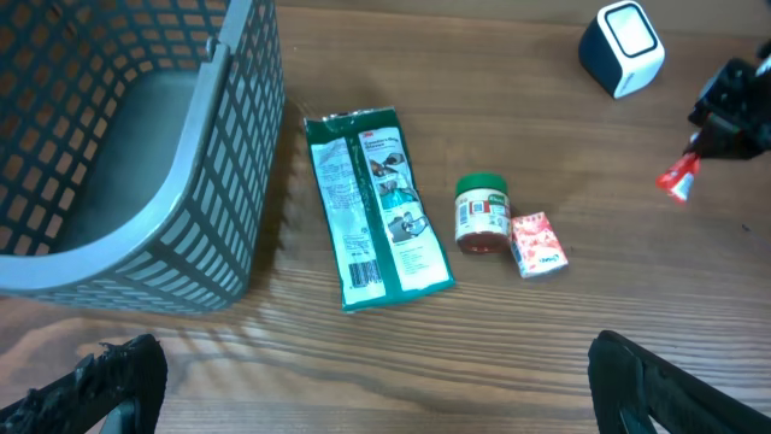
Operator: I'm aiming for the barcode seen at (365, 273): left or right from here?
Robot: Left!
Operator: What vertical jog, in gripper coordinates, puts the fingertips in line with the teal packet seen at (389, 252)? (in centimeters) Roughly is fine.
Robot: Move 18 cm down.
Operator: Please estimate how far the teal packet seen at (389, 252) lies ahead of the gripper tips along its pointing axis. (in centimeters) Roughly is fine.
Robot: Around 35 cm to go.
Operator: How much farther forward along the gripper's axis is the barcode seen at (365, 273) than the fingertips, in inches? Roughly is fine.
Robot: 13 in along the approach axis.
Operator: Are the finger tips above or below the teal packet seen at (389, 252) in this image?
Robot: The finger tips appear below the teal packet seen at (389, 252) in the image.
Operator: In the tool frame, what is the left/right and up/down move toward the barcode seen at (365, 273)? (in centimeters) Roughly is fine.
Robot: Move 3 cm left and 20 cm down.
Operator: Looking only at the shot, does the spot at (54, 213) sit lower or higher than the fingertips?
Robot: In the shot, the spot at (54, 213) appears higher than the fingertips.
